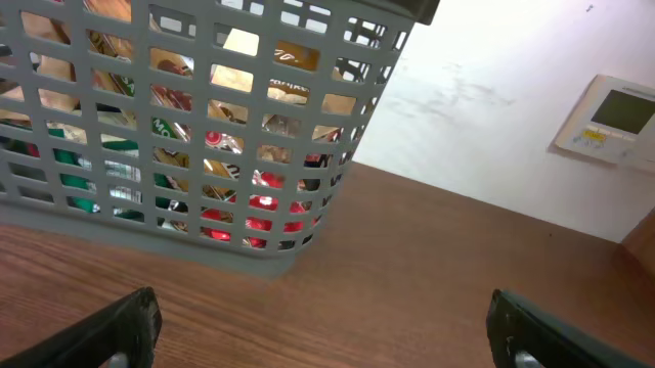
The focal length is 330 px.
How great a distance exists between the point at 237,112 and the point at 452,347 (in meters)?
0.29

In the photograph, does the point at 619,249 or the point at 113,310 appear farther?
the point at 619,249

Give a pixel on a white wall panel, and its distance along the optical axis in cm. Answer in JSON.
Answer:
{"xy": [614, 118], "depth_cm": 52.6}

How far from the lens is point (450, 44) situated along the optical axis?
1.706 feet

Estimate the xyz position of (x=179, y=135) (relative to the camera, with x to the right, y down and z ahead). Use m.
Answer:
(-0.103, -0.034, 0.236)

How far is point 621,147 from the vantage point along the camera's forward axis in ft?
1.79

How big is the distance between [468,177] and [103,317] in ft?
2.08

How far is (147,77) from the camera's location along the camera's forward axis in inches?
8.21

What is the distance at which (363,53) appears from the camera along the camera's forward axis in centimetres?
20.1

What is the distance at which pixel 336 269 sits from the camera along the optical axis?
365 millimetres

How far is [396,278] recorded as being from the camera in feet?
1.25

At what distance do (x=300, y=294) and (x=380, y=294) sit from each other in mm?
88

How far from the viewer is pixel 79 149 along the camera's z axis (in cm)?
24.3

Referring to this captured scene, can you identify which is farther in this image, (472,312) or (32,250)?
(472,312)

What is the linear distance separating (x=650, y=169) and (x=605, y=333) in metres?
0.34

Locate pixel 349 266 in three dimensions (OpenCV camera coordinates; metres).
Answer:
(0.028, 0.093, 0.375)

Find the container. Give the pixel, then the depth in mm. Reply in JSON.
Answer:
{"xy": [206, 153], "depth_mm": 237}

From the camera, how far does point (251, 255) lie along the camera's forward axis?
0.30 m
